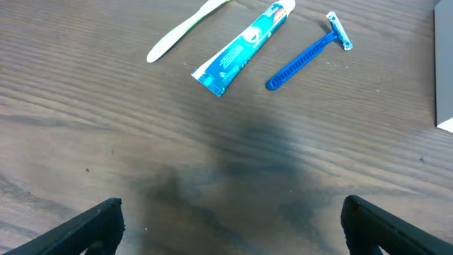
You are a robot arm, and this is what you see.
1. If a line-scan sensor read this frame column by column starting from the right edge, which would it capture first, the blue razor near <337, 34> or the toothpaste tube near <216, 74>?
The blue razor.
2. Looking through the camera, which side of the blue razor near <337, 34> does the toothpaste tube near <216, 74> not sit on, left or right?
Right.
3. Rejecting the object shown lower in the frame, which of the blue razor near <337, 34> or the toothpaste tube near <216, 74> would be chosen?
The blue razor.
